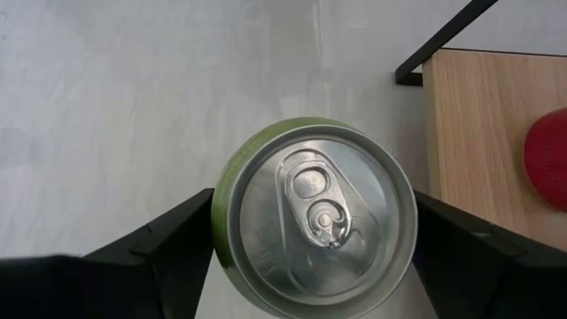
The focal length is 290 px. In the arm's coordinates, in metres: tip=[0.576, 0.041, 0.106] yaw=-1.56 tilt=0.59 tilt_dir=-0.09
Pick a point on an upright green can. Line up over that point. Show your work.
Upright green can: at (314, 215)
Spot straight below the gripper: (311, 209)
Error right in the picture ≈ -0.002 m
Error up in the picture ≈ -0.004 m
Picture right, in the arm's axes = (cos(yaw), sin(yaw)) = (cos(-1.56), sin(-1.56)) = (0.011, -1.000)
Picture up, in the arm's axes = (-sin(yaw), cos(yaw)) = (1.000, 0.011)
Move = error right × picture right + error up × picture up = -0.002 × (0.011, -1.000) + (-0.004) × (1.000, 0.011) = (-0.004, 0.002) m
Goal = tip + move = (0.576, 0.041) + (-0.004, 0.002) = (0.572, 0.043) m
Distance to move = √((-0.004)² + 0.002²) = 0.004 m
Already lined up (within 0.02 m)? 0.004 < 0.02, so yes
